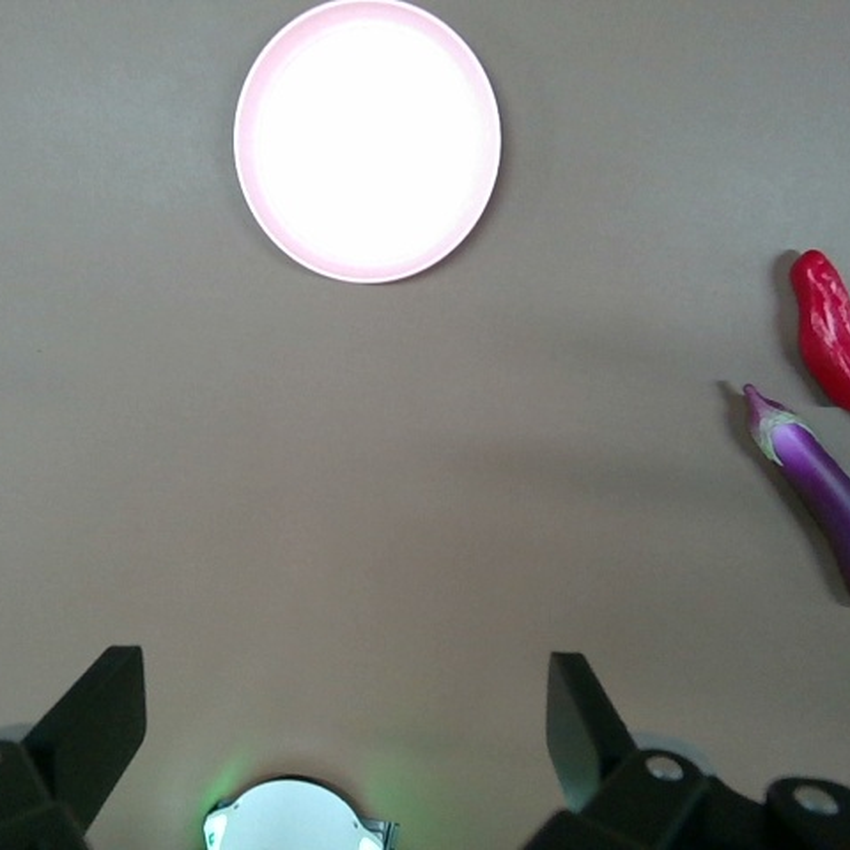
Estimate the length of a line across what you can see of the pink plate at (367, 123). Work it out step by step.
Real span ≈ 19.7 cm
Opposite edges: (234, 141), (500, 141)
Span in the image = 500 - 234 = 266 px
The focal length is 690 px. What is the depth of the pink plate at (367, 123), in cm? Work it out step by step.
Distance = focal length · real span / span in the image = 690 · 19.7 / 266 = 51.1 cm
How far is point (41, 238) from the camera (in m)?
0.560
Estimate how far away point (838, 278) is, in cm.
51.5
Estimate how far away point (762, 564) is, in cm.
61.2
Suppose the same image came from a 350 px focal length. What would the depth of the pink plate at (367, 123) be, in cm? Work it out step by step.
Distance = focal length · real span / span in the image = 350 · 19.7 / 266 = 25.9 cm
